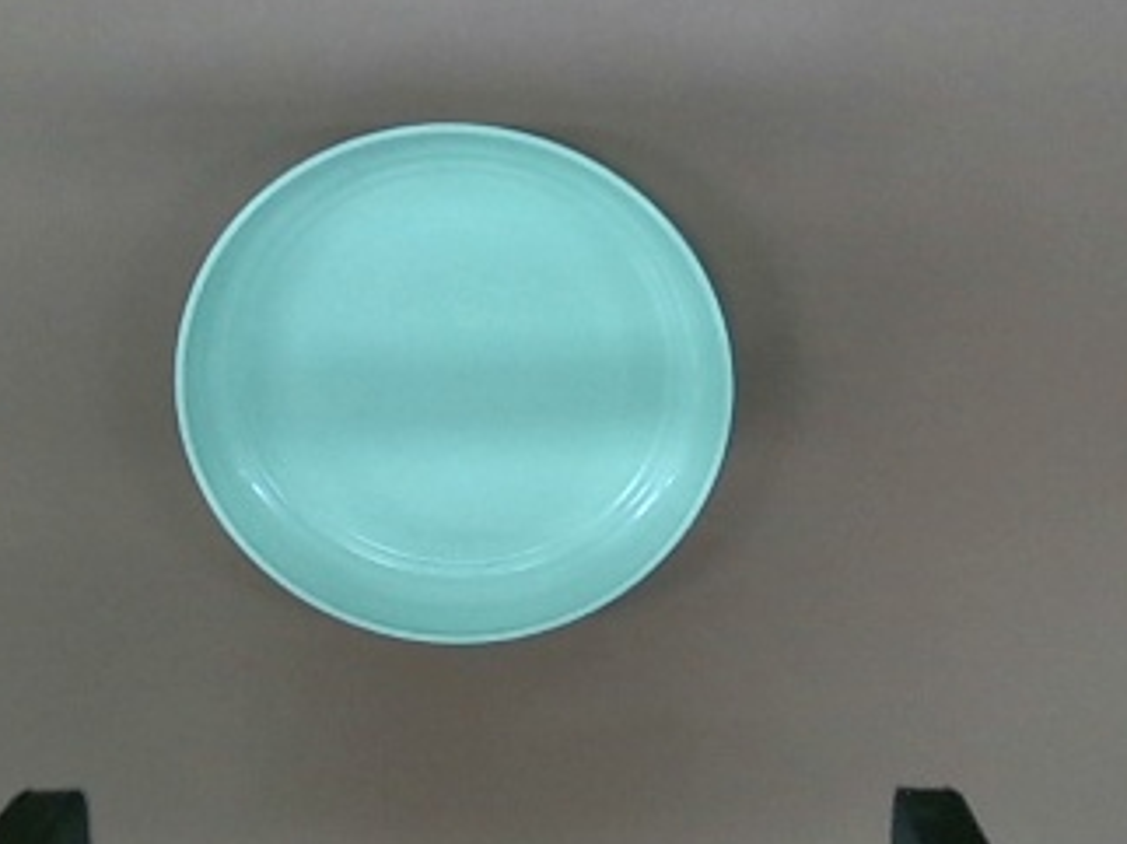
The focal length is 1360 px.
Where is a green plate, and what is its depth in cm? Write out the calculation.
Pixel: (456, 362)
Edge pixels: (176, 385), (729, 385)
Apparent span = 729 − 176 = 553 px
Actual span ≈ 19.9 cm
Depth = focal length × actual span ÷ apparent span = 1360 × 19.9 ÷ 553 = 48.9 cm
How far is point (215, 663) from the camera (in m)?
0.542
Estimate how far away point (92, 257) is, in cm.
49.4
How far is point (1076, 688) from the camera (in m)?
0.558
